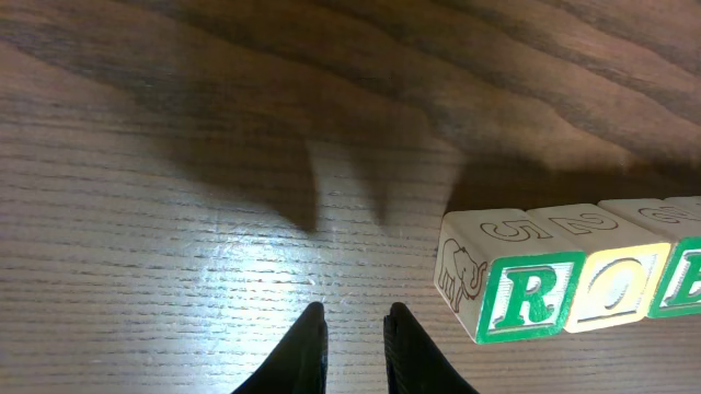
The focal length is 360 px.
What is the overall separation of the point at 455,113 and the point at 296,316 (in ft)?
0.281

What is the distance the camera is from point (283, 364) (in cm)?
6.4

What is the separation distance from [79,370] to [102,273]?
38 mm

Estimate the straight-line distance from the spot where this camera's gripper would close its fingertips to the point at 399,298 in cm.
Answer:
3.9

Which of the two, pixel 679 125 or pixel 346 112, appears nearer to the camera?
pixel 346 112

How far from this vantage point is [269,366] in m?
0.063

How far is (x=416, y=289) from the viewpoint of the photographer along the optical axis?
0.428 feet

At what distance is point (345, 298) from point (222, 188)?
56 millimetres

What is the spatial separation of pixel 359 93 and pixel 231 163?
0.134ft

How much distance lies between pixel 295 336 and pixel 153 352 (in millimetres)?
72

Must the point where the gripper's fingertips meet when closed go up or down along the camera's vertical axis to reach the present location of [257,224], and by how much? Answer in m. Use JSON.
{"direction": "up", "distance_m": 0.025}

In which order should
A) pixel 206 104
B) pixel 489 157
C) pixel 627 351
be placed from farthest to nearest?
pixel 627 351 > pixel 489 157 > pixel 206 104

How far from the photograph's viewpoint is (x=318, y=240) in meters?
0.114

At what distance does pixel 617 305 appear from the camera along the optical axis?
11.0 cm

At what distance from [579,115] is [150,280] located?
5.79 inches

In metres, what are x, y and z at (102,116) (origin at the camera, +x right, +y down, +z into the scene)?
(-0.063, -0.020, 0.088)

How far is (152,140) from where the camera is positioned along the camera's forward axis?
93 millimetres

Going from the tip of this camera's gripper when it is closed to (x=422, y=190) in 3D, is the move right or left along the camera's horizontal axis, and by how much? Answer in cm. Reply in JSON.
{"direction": "right", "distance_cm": 2.3}

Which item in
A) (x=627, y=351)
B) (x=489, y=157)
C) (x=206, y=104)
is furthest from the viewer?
(x=627, y=351)

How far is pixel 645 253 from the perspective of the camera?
0.104 metres

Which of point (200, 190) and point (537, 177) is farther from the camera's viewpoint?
point (537, 177)

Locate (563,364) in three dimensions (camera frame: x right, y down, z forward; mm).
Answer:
(99, 79, 166)

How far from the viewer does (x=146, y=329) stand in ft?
0.372

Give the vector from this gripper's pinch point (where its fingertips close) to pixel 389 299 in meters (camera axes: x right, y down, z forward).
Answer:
(0.014, 0.003, 0.034)

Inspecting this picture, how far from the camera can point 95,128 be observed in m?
0.089

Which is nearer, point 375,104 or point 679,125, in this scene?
point 375,104

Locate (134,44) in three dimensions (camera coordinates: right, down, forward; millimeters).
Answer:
(-52, -37, 84)
